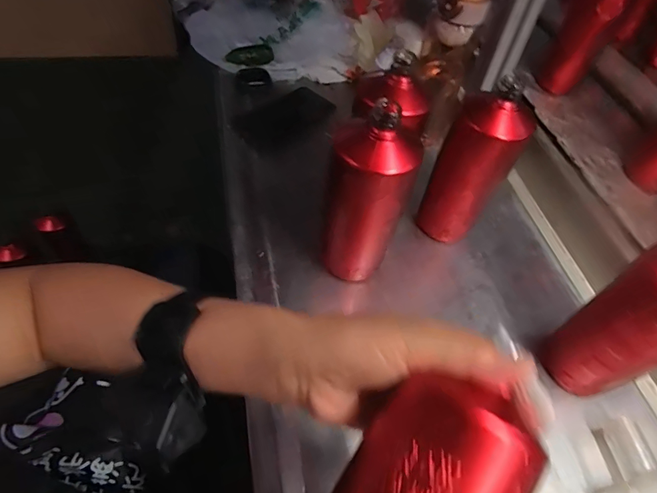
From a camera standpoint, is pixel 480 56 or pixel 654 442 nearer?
pixel 654 442

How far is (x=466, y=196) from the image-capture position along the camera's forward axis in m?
0.50

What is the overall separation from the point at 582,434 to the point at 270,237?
38.5 cm

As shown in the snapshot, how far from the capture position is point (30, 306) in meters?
0.29

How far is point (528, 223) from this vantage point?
612 millimetres

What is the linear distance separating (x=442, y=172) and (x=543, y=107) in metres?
0.37

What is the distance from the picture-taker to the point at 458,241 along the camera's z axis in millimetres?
557

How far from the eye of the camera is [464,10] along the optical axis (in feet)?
1.70

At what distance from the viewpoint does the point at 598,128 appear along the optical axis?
79.0 centimetres

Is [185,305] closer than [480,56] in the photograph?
Yes

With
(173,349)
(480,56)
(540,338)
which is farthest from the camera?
(480,56)

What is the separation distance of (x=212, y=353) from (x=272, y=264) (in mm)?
267

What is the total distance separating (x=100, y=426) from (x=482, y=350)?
0.41 meters

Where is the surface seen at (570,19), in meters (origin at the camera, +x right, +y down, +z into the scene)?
(0.399, -0.375, 0.708)

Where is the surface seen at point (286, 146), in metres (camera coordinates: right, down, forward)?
(-0.061, -0.144, 0.619)

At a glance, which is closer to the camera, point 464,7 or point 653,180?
point 464,7

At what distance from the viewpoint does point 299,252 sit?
0.50m

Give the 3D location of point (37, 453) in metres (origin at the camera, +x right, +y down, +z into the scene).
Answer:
(-0.280, 0.199, 0.412)

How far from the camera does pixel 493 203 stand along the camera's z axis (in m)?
0.62

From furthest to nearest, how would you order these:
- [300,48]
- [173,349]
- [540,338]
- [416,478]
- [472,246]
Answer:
1. [300,48]
2. [472,246]
3. [540,338]
4. [173,349]
5. [416,478]

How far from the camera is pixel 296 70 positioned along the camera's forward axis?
0.72m

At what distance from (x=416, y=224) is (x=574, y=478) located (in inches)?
12.38

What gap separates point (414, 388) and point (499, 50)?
55.1cm
